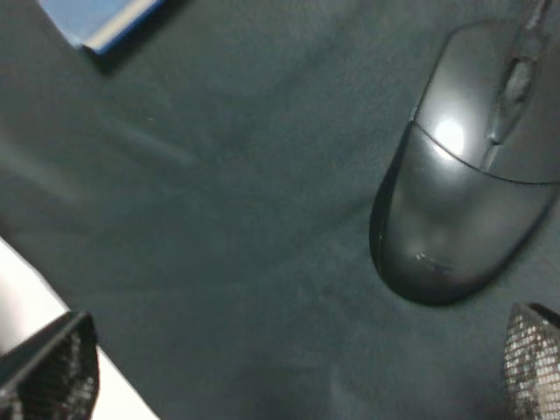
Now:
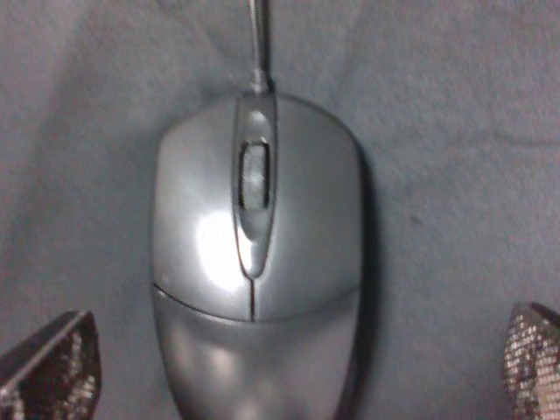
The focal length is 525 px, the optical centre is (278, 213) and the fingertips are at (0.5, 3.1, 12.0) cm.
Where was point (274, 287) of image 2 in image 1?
[507, 156]
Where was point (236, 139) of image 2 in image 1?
[512, 50]
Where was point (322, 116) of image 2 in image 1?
out of view
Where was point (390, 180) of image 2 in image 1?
out of view
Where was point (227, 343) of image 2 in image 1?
[451, 176]
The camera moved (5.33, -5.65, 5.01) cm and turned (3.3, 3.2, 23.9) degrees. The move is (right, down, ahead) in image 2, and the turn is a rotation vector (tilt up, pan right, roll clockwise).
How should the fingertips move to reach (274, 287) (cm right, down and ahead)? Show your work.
Match in image 1: (507, 156)
Lens distortion: small
With the camera's turn undone = (507, 156) rotated by (-3.3, -3.2, -23.9) degrees = (437, 107)
Parallax in y = 107 - 287 = -180 px
Pixels from centre = 107 - 213 = -106 px
Depth = (focal length * move down - pixels from centre * move ahead) / parallax = (525 * (-5.65) - (-106) * 5.01) / (-180) = (-2966.25 - (-531.06)) / (-180) = -2435.19 / (-180) = 13.5 cm
Right of the camera = (x - centre x) * depth / focal length = (274 - 278) * 13.5 / 525 = -0.1 cm
Down from the camera = (y - centre y) * depth / focal length = (287 - 213) * 13.5 / 525 = 1.9 cm
Offset = (right, down, depth) - fingertips = (-0.1, 1.9, 13.5) - (0.5, 3.1, 12.0) = (-0.6, -1.2, 1.5) cm
If I closed now, would that point be between the fingertips? no
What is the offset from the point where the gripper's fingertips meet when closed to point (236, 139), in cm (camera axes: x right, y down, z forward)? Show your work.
Match in image 1: (512, 50)
Lens distortion: small
With the camera's turn undone = (512, 50) rotated by (-3.3, -3.2, -23.9) degrees = (398, 13)
Parallax in x = 398 - 236 = 162 px
Pixels from centre = 398 - 278 = 120 px
Depth = (focal length * move right - pixels from centre * move ahead) / parallax = (525 * 5.33 - 120 * 5.01) / 162 = (2798.25 - 601.2) / 162 = 2197.05 / 162 = 13.6 cm
Right of the camera = (x - centre x) * depth / focal length = (236 - 278) * 13.6 / 525 = -1.1 cm
Down from the camera = (y - centre y) * depth / focal length = (139 - 213) * 13.6 / 525 = -1.9 cm
Offset = (right, down, depth) - fingertips = (-1.1, -1.9, 13.6) - (0.5, 3.1, 12.0) = (-1.6, -5.0, 1.6) cm
If I closed now, would that point be between the fingertips? no
